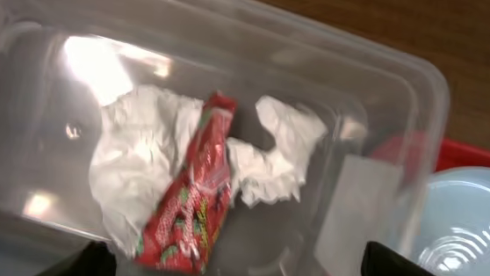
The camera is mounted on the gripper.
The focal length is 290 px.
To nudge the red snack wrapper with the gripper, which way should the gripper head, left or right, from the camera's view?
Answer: left
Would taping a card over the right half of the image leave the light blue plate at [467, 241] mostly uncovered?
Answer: no
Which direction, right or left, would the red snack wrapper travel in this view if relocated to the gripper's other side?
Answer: right
